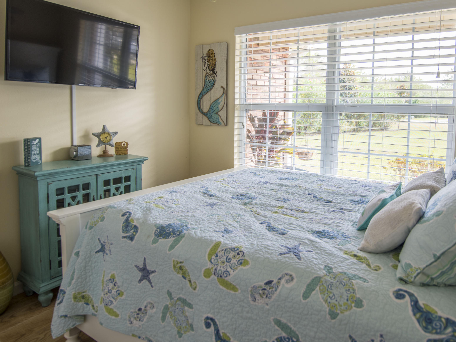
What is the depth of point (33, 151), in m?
1.98
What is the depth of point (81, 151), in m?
2.22
